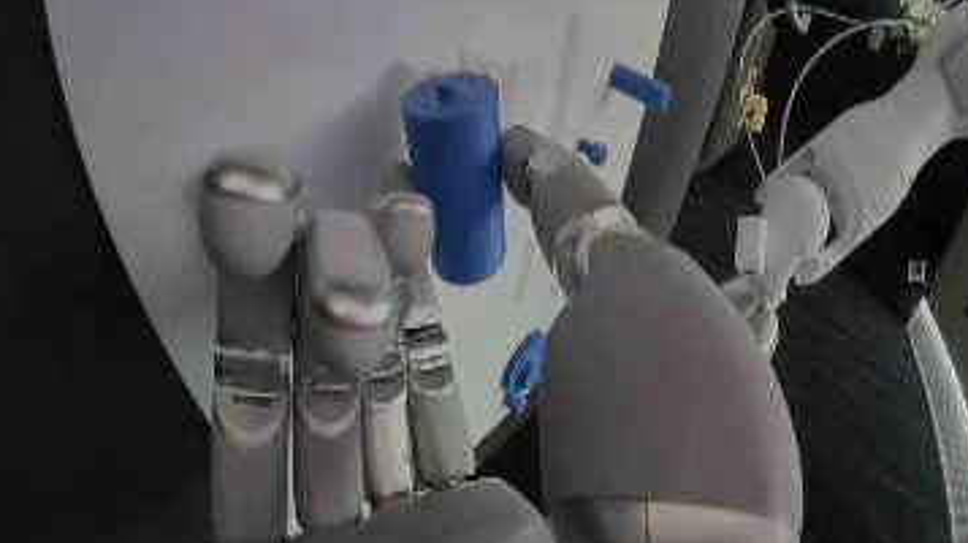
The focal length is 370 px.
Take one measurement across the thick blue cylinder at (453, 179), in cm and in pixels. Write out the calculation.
True span ≈ 3.0 cm
Edges: (417, 184), (500, 174)
Apparent span = √((500 − 417)² + (184 − 174)²) = 84 px
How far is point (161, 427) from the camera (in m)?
0.116
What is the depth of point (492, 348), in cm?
29.8
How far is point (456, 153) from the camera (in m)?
0.118
